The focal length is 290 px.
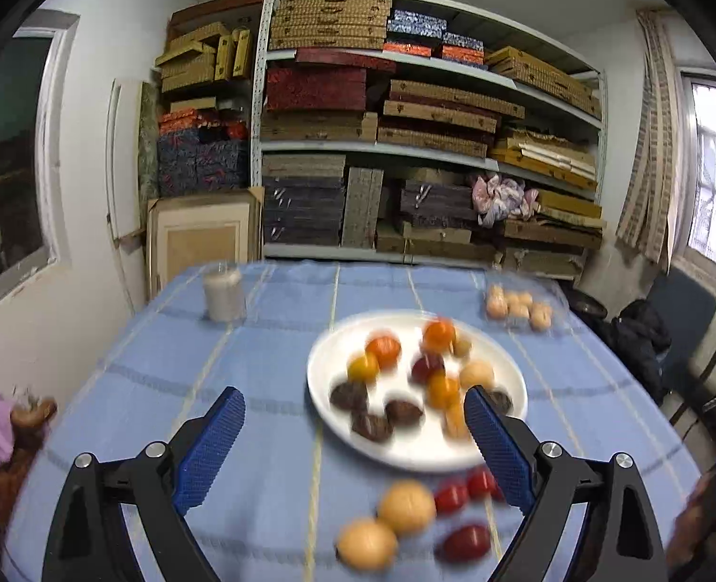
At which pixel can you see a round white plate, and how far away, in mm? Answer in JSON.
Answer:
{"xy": [327, 360], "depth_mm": 342}

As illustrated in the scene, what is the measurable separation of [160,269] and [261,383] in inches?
51.88

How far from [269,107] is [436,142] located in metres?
0.758

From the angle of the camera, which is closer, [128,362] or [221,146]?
[128,362]

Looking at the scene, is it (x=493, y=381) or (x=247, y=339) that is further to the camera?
(x=247, y=339)

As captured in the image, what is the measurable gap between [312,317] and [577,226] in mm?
1555

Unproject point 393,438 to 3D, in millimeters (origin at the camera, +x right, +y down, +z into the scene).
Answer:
(36, 145, 260)

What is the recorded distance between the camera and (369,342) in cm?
34.9

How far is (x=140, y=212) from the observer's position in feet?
3.889

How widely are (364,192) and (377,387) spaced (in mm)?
1167

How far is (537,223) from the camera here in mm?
1239

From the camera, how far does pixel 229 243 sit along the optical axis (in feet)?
4.121

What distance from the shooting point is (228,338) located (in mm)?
399

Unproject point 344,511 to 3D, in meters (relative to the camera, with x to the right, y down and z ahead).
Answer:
(-0.011, 0.184, 0.194)

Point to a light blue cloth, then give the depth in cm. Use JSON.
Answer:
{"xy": [268, 345], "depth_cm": 39.4}

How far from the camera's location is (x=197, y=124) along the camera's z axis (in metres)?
1.207

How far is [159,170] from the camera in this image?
1240 mm

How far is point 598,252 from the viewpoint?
133.4 centimetres

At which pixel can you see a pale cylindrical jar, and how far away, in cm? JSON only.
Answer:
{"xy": [222, 294], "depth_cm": 40.3}

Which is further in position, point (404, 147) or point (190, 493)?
point (404, 147)
